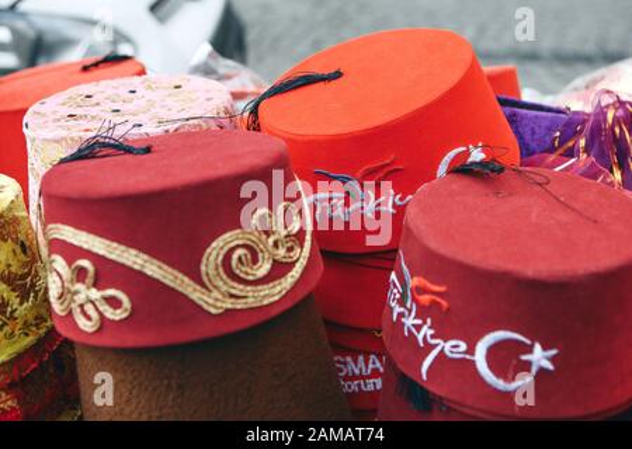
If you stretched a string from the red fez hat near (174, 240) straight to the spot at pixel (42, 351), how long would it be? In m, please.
About 0.216 m apart.
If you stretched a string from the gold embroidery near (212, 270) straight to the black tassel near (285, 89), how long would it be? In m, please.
About 0.308 m apart.
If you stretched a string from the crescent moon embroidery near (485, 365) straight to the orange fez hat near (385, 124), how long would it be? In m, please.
About 0.237 m apart.
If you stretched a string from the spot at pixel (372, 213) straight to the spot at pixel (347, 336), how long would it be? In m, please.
About 0.117 m apart.
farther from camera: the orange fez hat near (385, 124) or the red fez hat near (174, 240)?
Farther: the orange fez hat
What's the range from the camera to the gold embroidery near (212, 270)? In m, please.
Somewhere near 0.797 m.
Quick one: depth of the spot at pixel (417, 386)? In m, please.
That's 0.832 m.
